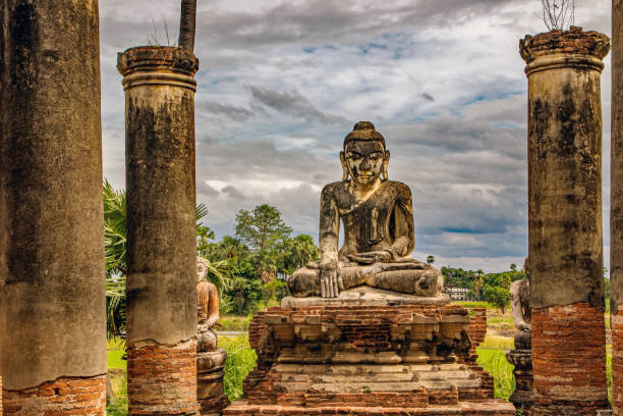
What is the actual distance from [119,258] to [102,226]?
38.4 feet

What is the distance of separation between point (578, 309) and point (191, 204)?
549cm

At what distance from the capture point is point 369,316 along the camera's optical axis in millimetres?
12102

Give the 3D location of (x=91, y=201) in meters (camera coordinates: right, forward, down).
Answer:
(-2.06, 8.20, -0.06)

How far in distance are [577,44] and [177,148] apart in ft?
18.7

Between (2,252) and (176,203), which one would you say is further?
(176,203)

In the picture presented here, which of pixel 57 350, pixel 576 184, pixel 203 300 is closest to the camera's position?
pixel 57 350

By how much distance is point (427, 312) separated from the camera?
1215 cm

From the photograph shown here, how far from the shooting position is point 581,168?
39.5 ft

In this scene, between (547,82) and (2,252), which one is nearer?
(2,252)

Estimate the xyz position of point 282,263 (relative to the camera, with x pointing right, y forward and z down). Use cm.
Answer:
(-173, 5238, 331)

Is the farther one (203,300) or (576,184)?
(203,300)

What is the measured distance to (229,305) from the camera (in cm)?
2489

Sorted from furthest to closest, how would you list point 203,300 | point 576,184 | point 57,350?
1. point 203,300
2. point 576,184
3. point 57,350

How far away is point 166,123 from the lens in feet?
39.7

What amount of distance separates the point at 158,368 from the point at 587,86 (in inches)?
277

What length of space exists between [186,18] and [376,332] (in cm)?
1056

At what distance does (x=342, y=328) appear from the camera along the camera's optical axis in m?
12.1

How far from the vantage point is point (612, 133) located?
8852 mm

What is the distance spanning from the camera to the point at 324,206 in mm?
14398

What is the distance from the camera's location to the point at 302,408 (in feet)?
38.4

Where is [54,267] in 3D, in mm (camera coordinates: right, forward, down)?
(-2325, 7930, 539)

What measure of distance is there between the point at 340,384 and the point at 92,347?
4634 millimetres
